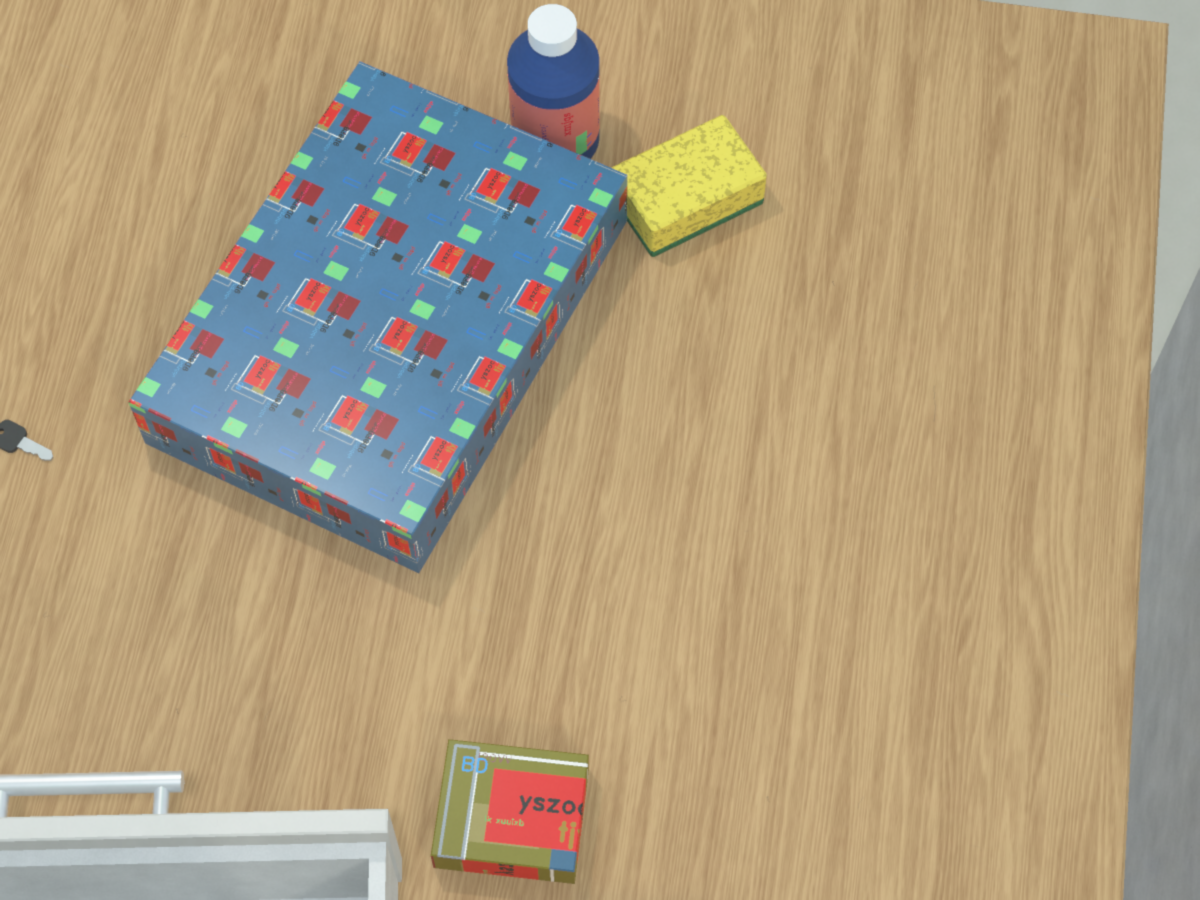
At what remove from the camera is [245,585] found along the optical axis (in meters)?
1.346

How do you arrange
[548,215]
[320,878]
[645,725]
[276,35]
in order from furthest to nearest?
[276,35] → [548,215] → [645,725] → [320,878]

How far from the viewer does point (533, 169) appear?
1411 mm

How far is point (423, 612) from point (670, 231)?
294 millimetres

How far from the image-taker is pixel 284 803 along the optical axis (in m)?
1.285

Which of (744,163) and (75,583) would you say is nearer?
(75,583)

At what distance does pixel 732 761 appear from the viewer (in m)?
1.296

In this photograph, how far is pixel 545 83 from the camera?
1.397m

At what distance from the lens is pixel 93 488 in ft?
4.510

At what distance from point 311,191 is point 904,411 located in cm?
39.5

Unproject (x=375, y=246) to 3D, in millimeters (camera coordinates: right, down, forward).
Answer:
(-139, -126, 1386)

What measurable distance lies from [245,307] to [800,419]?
348 mm

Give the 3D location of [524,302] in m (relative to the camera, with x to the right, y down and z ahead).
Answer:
(-0.046, -0.090, 1.368)

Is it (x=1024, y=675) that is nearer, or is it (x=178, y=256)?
(x=1024, y=675)

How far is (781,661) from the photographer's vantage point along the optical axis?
1.324m

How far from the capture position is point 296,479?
4.312ft

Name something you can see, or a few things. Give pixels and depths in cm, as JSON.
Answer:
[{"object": "box", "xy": [383, 314], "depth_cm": 136.4}, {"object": "bottle", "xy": [556, 81], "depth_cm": 139.6}]

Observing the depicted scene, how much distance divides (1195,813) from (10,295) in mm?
869
